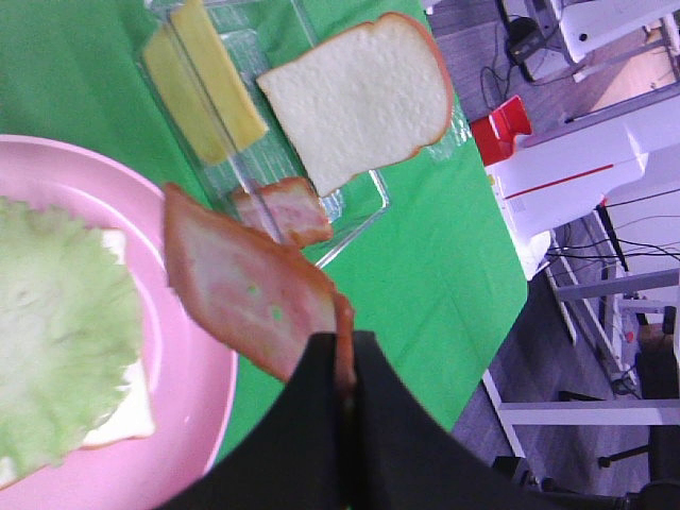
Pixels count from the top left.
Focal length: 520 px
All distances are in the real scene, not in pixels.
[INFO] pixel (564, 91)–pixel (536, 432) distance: 2.1 m.
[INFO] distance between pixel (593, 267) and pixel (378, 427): 3.4 m.
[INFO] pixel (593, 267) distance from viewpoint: 3.1 m.
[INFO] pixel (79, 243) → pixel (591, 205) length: 1.6 m.
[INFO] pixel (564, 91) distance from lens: 3.3 m.
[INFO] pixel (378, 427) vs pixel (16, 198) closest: Pixel (378, 427).
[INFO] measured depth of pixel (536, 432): 2.2 m.
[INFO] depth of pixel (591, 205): 1.6 m.
